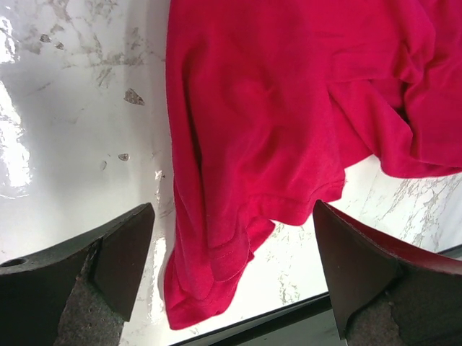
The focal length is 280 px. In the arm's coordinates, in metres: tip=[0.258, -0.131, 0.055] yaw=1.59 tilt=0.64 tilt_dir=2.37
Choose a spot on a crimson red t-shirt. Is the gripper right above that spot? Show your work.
Crimson red t-shirt: at (289, 90)
Where the gripper would land: (225, 203)
Error right in the picture ~ 0.046 m
Error up in the picture ~ 0.055 m
Picture right, in the arm's axes = (cos(yaw), sin(yaw)) = (cos(1.59), sin(1.59)) = (-0.019, 1.000)
Picture up, in the arm's axes = (-sin(yaw), cos(yaw)) = (-1.000, -0.019)
Move = error right * picture right + error up * picture up = 0.046 * (-0.019, 1.000) + 0.055 * (-1.000, -0.019) = (-0.056, 0.045) m
New position = tip + move = (0.258, -0.131) + (-0.056, 0.045) = (0.202, -0.086) m
Length of the move = sqrt((-0.056)**2 + 0.045**2) = 0.072 m
Lined up (within 0.02 m)? 0.072 >= 0.02, so no
